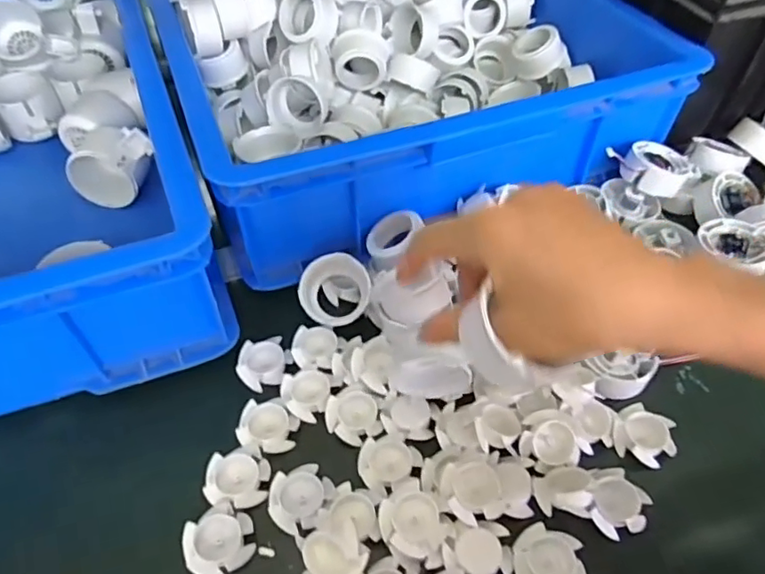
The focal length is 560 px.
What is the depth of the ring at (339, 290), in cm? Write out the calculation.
Edges: (296, 290), (371, 290)
Real size ≈ 5.9 cm
Size in pixels = 371 − 296 = 75 px
Depth = focal length × real size / size in pixels = 560 × 5.9 / 75 = 44.1 cm
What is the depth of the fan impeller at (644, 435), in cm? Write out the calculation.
Edges: (615, 420), (676, 451)
Real size ≈ 4.6 cm
Size in pixels = √((676 − 615)² + (451 − 420)²) = 68 px
Depth = focal length × real size / size in pixels = 560 × 4.6 / 68 = 37.9 cm
